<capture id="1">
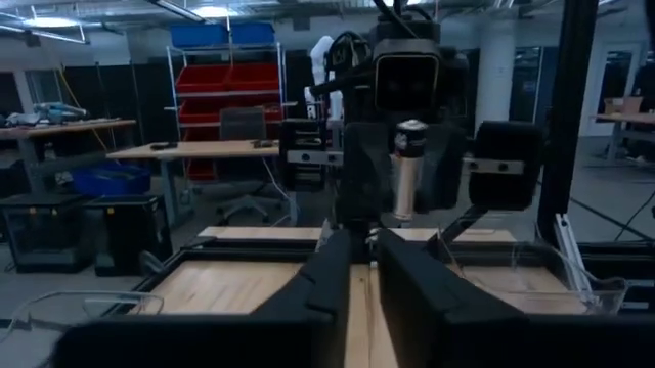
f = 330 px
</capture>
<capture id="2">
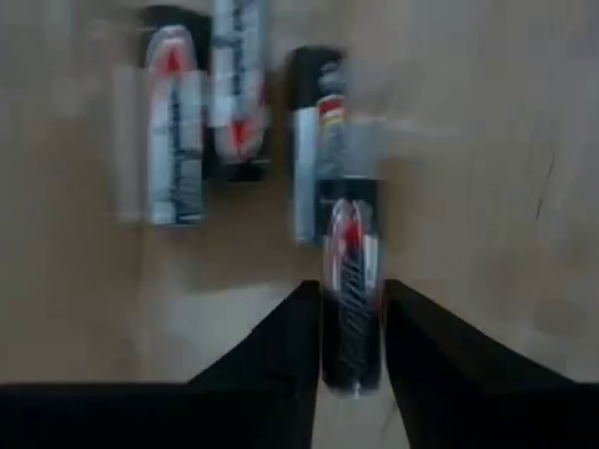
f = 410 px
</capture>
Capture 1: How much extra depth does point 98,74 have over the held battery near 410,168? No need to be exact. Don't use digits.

thirteen feet

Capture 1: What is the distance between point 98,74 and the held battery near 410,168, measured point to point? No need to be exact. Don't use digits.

seventeen feet

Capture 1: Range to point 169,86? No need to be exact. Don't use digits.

thirteen feet

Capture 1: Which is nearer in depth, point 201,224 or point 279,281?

point 279,281

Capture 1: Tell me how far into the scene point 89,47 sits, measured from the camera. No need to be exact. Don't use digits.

fifteen feet

